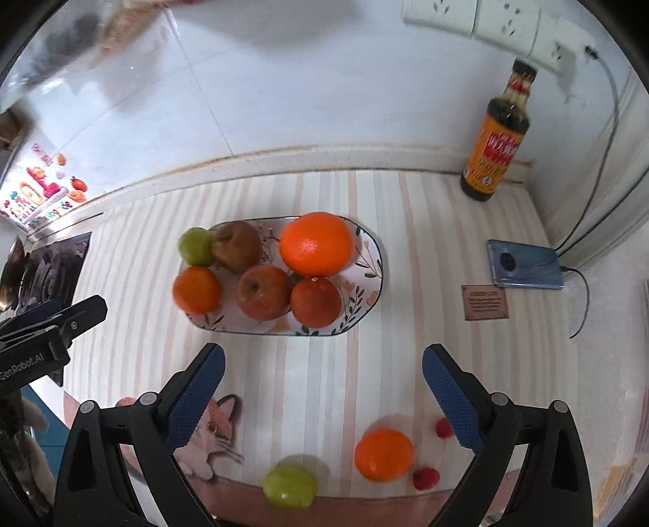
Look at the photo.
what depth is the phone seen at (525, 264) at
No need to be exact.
29 cm
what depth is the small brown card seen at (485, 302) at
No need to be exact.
28 cm
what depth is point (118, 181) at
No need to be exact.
39 cm
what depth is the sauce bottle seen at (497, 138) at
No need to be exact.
23 cm
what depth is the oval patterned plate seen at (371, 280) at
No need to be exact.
29 cm
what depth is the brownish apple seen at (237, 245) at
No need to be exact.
28 cm
